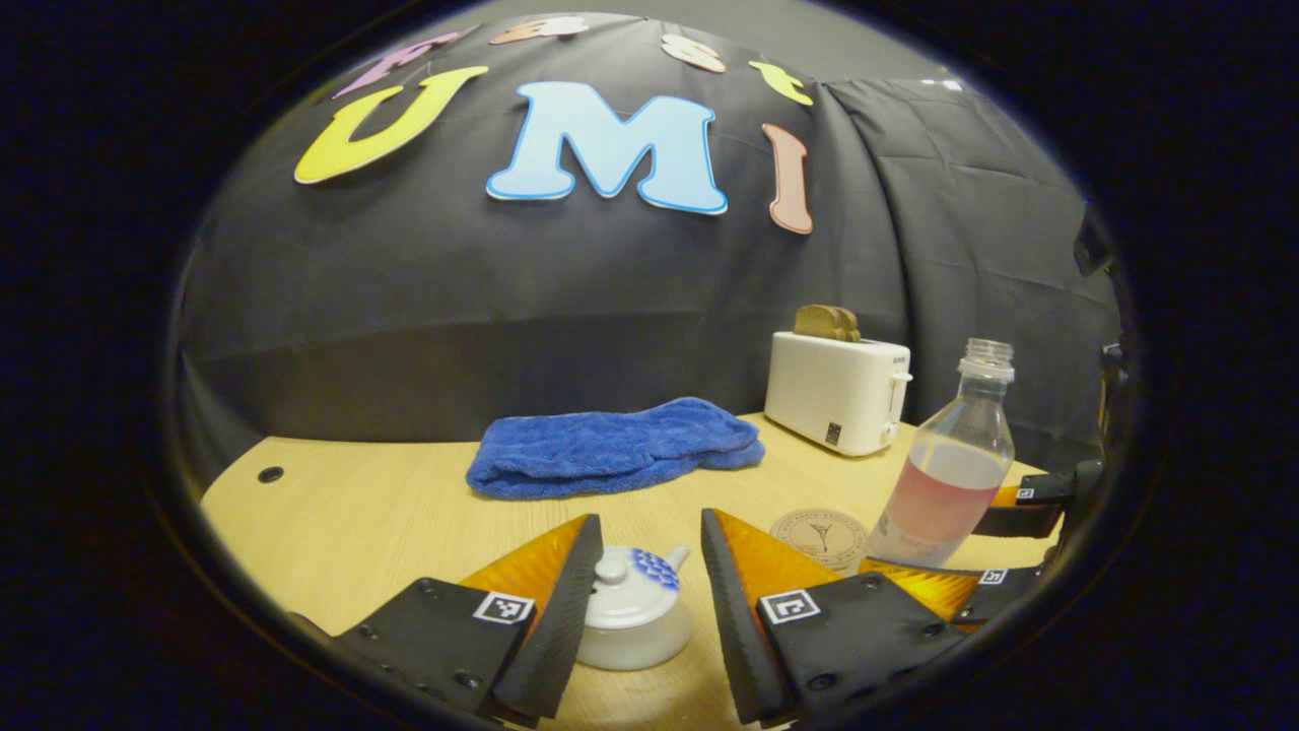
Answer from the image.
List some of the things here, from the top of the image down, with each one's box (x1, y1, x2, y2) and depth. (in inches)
colorful letter cutout: [762, 123, 813, 235], 21.1 in
white toaster: [764, 332, 912, 456], 14.5 in
blue towel: [467, 397, 764, 500], 13.8 in
round wooden coaster: [770, 510, 867, 577], 8.3 in

